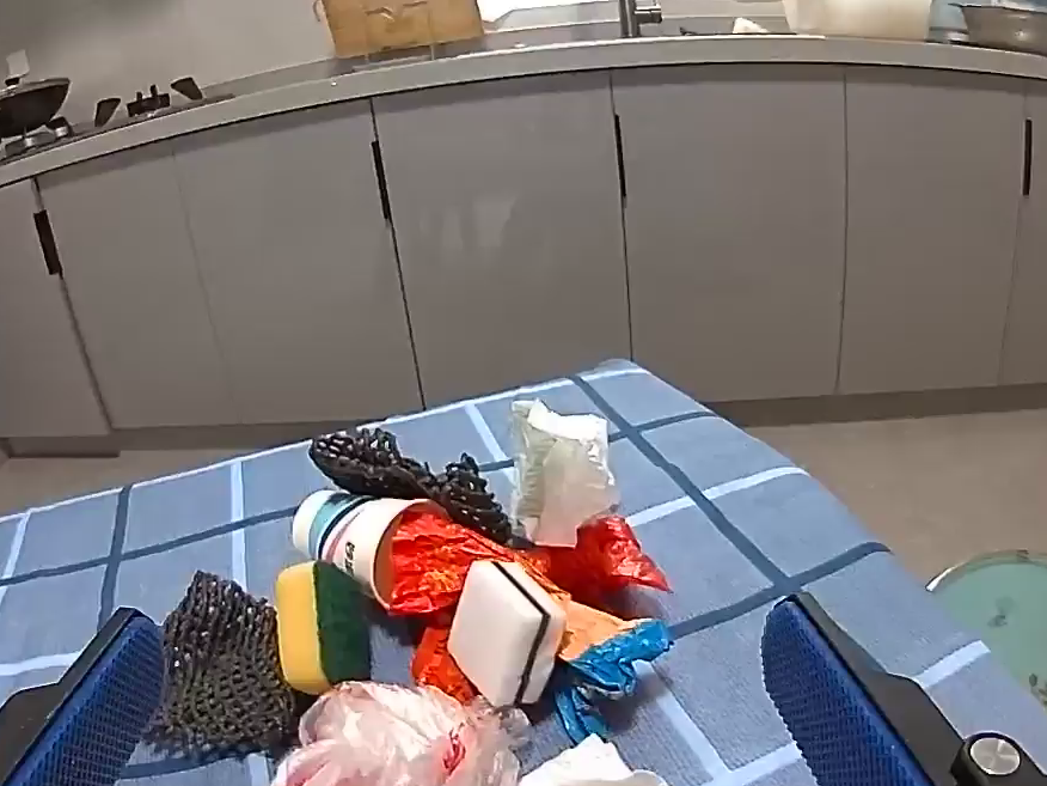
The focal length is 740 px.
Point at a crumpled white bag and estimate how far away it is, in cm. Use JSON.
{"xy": [562, 471], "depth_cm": 37.2}
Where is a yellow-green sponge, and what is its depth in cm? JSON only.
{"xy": [323, 627], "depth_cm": 36.1}
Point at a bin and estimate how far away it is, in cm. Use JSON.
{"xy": [1040, 657], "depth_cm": 47.9}
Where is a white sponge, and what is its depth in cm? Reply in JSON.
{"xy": [508, 633], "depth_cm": 33.2}
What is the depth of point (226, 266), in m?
1.446
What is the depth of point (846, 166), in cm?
115.3
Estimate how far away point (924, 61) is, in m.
1.018
